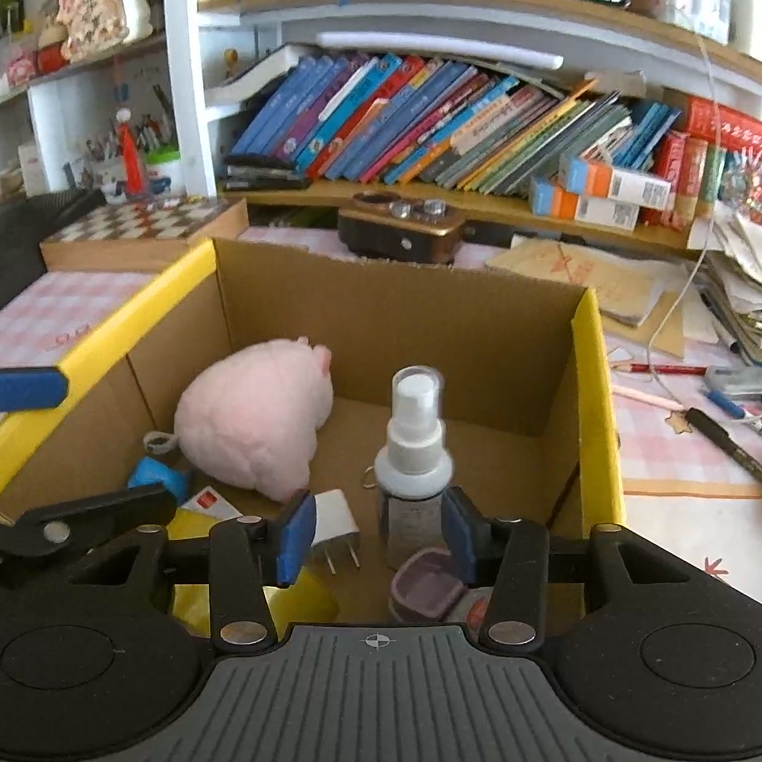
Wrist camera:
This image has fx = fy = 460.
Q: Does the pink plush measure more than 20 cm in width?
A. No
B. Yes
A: A
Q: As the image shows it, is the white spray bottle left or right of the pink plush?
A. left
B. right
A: B
